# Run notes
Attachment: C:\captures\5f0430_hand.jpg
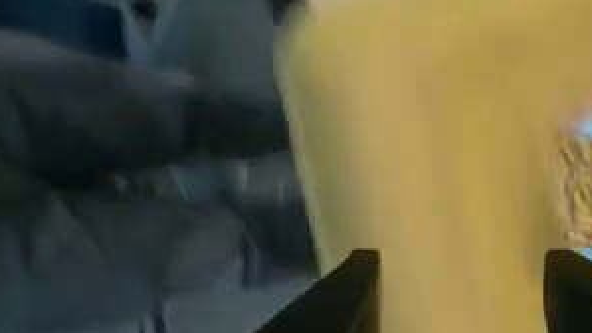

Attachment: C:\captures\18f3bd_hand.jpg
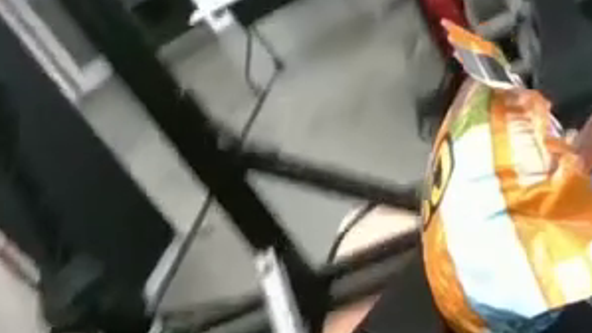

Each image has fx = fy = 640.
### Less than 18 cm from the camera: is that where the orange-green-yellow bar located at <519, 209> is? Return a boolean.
True

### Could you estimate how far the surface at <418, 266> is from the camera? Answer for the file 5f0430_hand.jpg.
It's 25.0 cm away.

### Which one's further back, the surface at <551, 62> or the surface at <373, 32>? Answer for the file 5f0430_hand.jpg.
Probably the surface at <373, 32>.

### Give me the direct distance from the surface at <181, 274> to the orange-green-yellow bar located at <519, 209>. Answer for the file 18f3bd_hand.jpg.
It's about 317.8 cm.

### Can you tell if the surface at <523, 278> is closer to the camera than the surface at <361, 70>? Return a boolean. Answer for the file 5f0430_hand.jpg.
True

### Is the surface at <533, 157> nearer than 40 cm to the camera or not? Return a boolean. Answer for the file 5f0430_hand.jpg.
True

